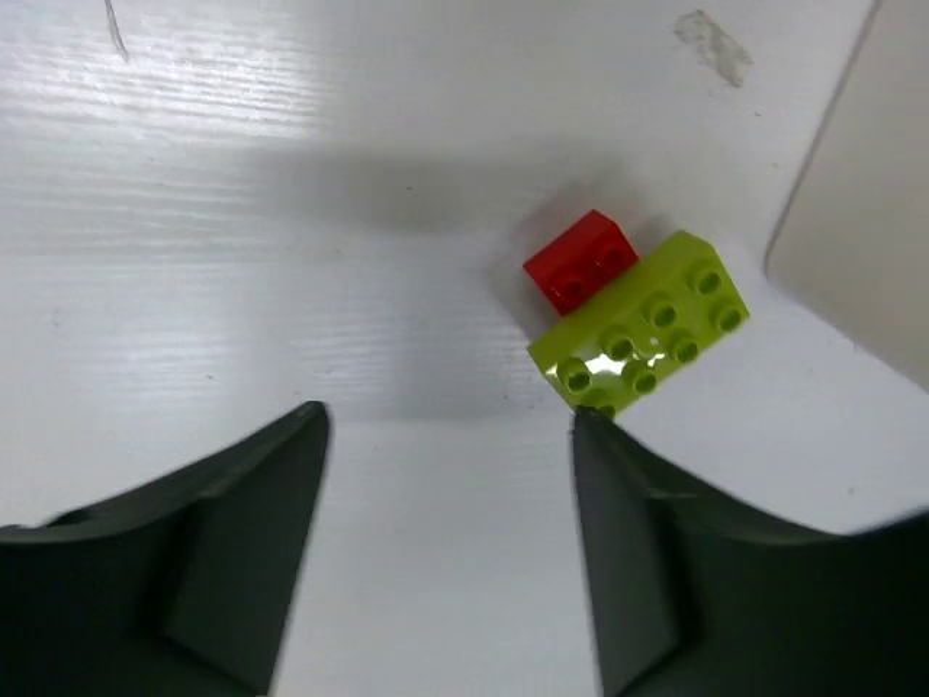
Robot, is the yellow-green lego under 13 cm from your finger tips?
yep
